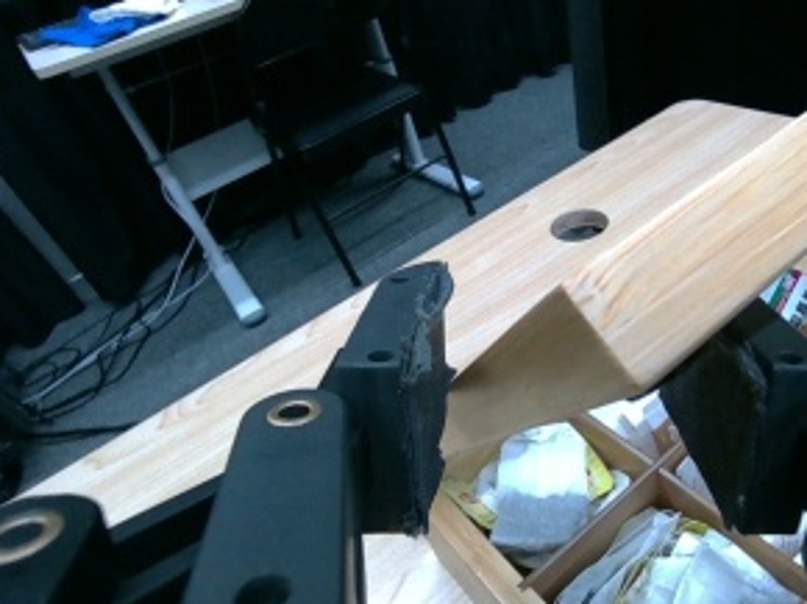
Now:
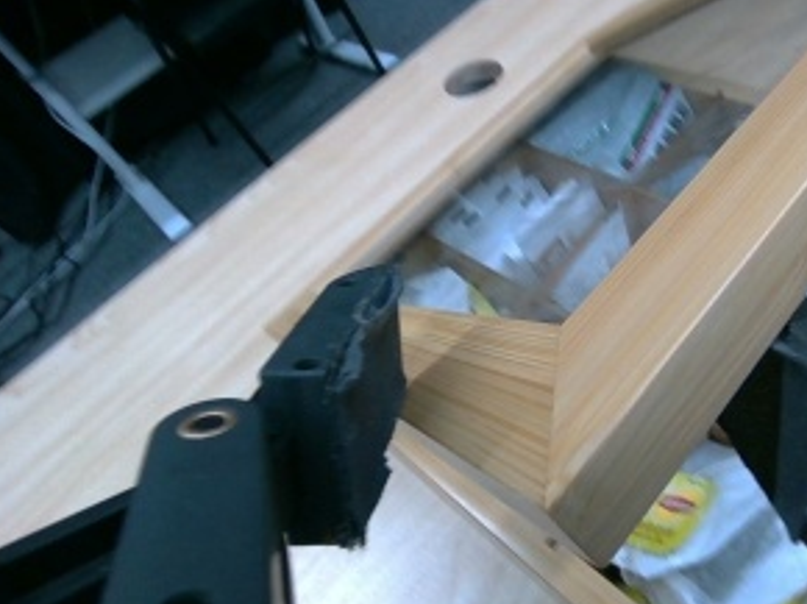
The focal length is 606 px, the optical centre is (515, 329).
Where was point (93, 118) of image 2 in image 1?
[197, 200]
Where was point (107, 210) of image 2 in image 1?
[189, 283]
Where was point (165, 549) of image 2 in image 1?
on the gripper
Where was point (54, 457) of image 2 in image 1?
hidden
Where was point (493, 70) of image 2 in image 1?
[600, 221]
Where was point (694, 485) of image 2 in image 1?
out of view
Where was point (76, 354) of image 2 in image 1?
[161, 434]
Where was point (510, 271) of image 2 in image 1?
[628, 432]
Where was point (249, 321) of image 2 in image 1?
hidden
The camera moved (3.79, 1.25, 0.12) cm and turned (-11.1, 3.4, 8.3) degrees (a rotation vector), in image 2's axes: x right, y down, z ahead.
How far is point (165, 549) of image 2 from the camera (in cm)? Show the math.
In image 1: it moves with the camera, so can't triangulate
Estimated depth ~ 5.6 cm
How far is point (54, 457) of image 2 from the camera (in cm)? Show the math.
In image 1: hidden, so can't triangulate
Estimated depth ~ 36.2 cm
